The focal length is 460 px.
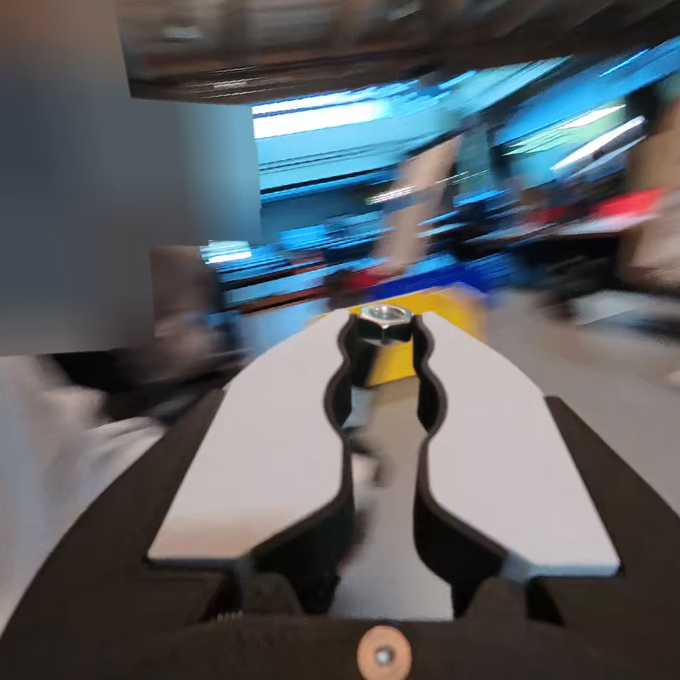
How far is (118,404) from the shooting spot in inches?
49.30

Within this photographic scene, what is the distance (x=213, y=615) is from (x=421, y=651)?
28mm

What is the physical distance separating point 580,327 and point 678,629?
844 mm

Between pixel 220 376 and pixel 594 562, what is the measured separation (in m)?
1.210

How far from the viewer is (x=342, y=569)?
14.28 inches

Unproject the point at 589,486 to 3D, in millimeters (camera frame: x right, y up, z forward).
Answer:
(42, -24, 72)

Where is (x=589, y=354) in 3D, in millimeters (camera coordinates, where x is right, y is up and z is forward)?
(385, -23, 661)

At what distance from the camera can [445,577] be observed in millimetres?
74

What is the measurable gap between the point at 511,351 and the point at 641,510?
73.9 centimetres

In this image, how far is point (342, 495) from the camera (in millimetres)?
74

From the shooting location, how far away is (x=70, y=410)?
0.460 meters

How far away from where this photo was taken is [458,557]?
69mm

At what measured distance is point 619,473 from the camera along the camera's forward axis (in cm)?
7.4

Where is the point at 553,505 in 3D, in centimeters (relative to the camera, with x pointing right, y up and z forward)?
(3.4, -2.7, 6.9)

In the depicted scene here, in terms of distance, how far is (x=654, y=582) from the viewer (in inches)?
2.28

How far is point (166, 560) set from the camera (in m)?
0.067
